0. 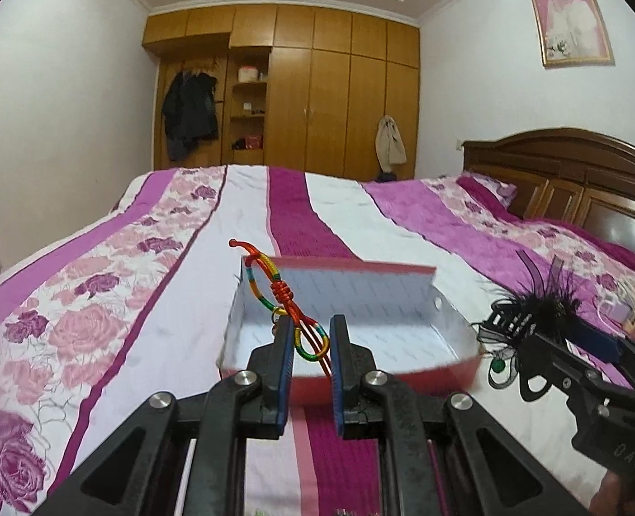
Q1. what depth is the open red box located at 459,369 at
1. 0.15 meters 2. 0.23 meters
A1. 2

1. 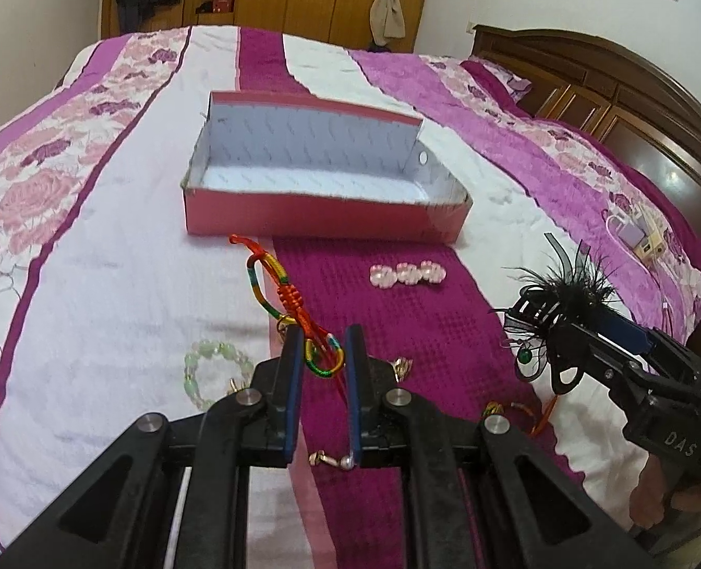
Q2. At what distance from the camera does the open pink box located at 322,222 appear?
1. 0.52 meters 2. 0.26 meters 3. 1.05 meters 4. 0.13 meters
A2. 2

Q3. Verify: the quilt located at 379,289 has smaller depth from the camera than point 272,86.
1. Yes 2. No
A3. 1

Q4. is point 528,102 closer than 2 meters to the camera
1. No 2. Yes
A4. 2

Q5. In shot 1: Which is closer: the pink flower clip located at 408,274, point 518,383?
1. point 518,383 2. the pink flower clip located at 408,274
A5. 1

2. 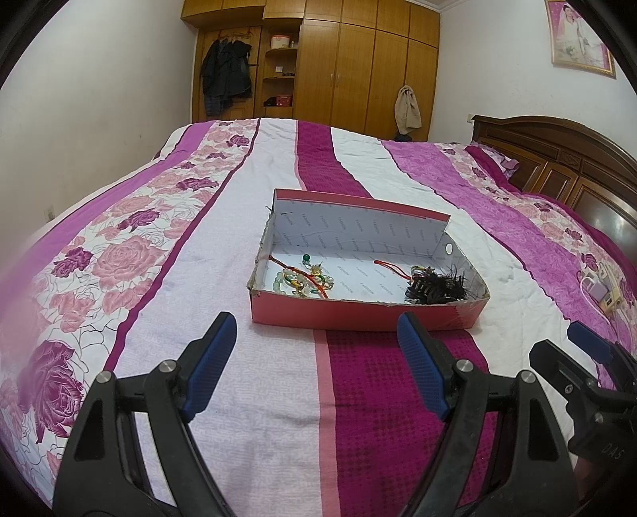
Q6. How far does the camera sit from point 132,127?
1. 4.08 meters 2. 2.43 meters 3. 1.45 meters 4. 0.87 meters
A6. 3

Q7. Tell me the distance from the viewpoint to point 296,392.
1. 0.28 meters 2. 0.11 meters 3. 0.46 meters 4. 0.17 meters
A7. 4

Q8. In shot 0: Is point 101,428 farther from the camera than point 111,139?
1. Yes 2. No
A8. 2

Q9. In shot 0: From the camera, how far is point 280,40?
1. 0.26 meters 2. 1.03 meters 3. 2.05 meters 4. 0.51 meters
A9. 3

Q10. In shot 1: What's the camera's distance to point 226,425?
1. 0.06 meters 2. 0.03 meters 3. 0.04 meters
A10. 1

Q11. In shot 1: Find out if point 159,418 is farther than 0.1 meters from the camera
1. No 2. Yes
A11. 1

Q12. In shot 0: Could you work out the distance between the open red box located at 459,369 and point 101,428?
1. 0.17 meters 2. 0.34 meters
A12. 2

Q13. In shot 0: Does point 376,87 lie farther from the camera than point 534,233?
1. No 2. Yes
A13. 2

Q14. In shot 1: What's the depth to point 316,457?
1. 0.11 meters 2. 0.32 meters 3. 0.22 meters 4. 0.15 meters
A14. 4

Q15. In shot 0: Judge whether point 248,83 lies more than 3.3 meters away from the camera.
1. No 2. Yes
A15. 1

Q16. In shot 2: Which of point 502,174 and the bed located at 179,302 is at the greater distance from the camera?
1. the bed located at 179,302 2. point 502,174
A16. 2

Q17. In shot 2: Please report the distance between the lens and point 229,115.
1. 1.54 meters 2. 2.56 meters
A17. 2

